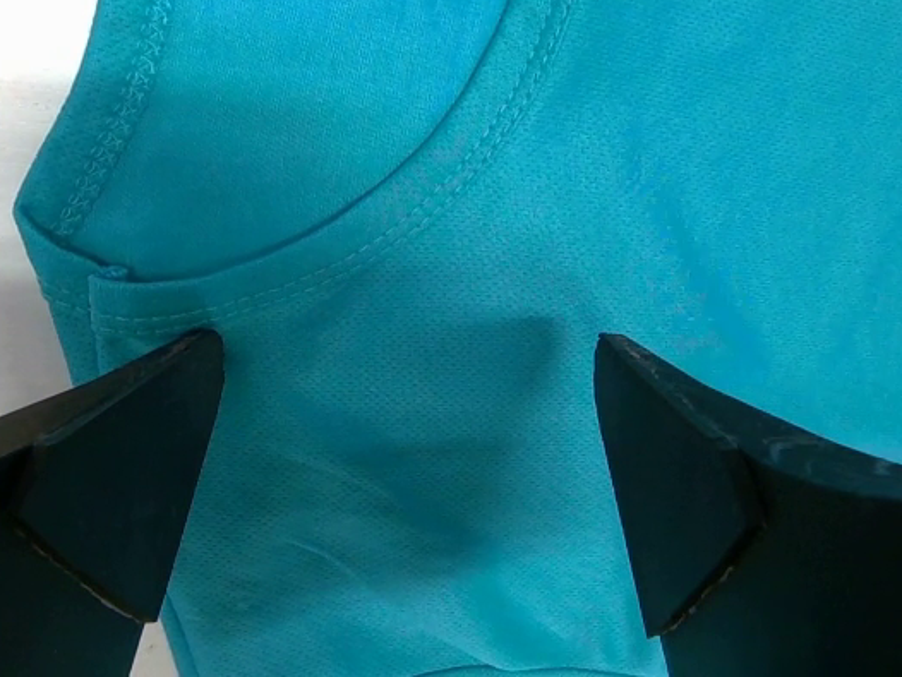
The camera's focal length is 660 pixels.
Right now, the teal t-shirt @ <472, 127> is 2.0 inches from the gripper tips.
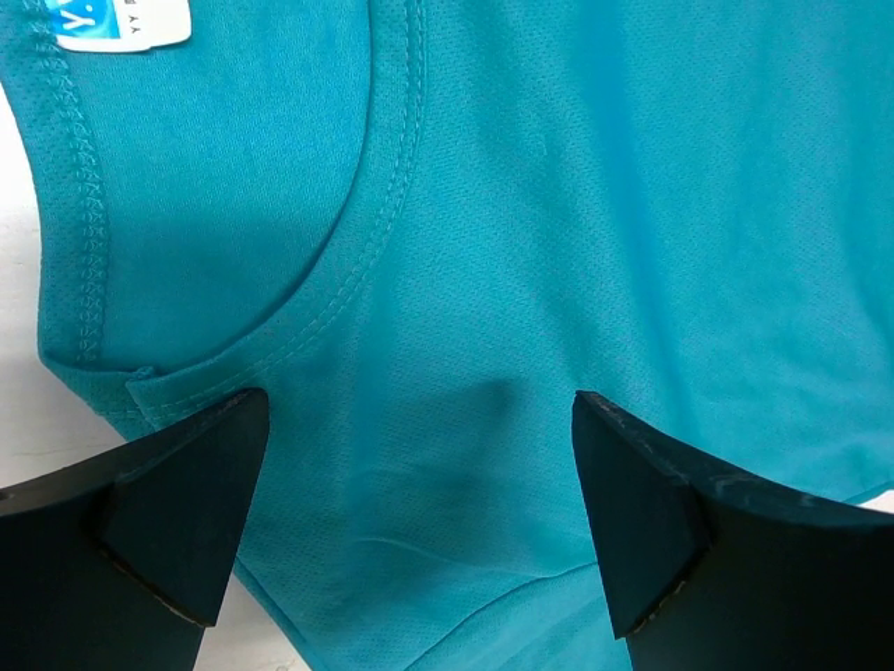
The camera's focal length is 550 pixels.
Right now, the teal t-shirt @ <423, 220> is 2.0 inches from the gripper tips.
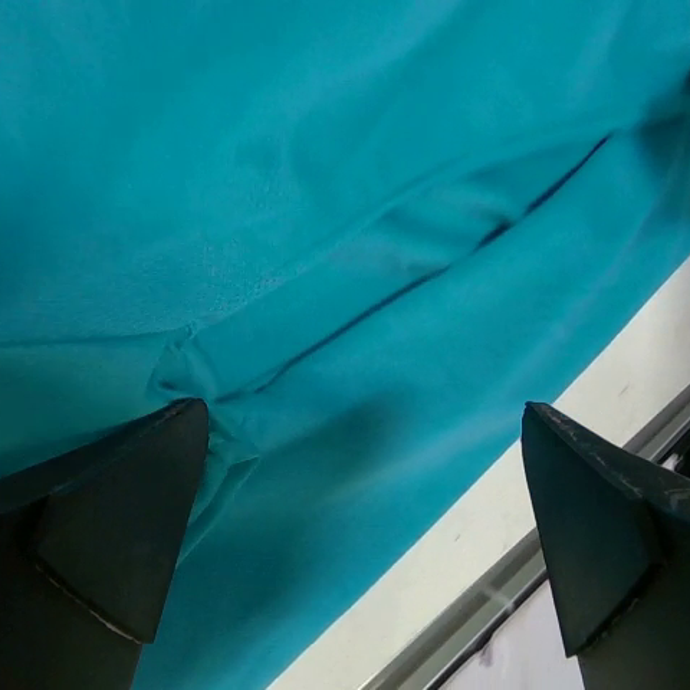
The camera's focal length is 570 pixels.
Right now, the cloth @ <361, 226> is 2.7 inches from the gripper tips.
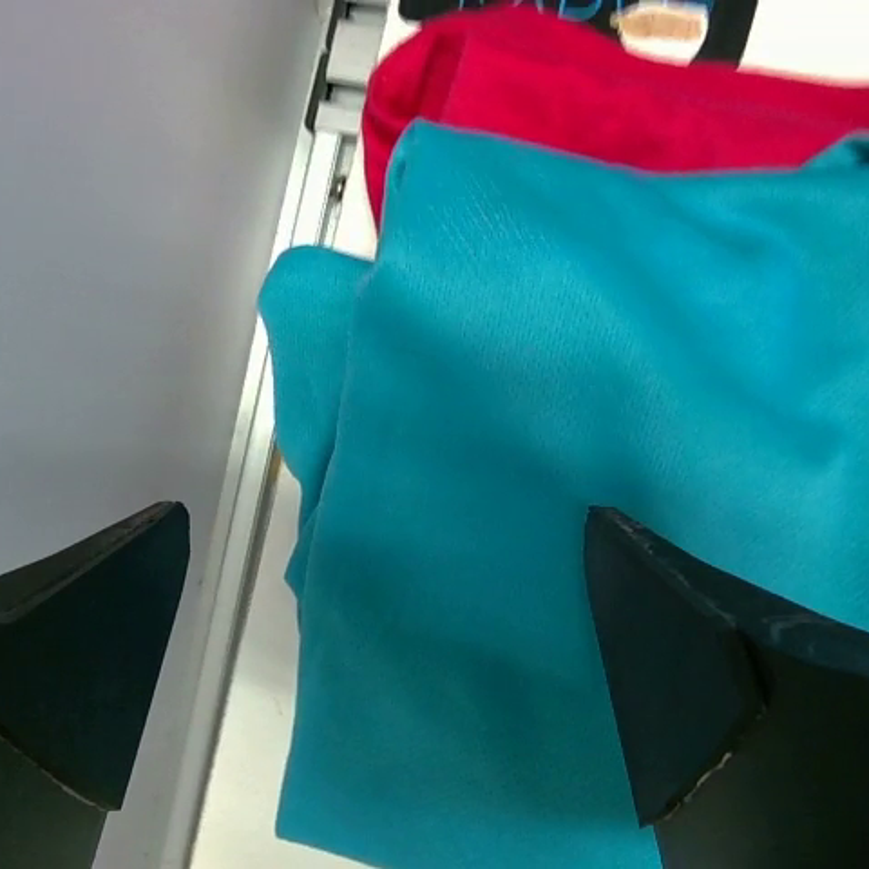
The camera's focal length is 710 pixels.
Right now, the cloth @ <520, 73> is 5.3 inches from the gripper tips.
